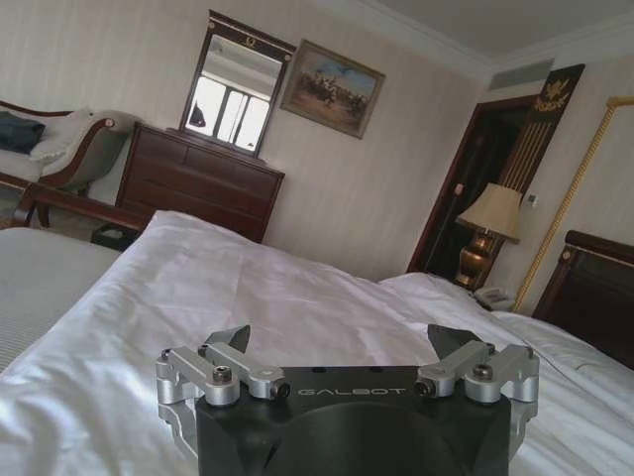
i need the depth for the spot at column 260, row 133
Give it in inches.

134.6 in

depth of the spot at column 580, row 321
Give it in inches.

79.7 in

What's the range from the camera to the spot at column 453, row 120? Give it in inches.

147.6 in

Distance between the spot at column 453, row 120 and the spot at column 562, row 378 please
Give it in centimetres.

314.4 cm

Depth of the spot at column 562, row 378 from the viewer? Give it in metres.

1.091 m

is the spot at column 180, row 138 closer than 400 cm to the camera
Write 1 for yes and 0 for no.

1

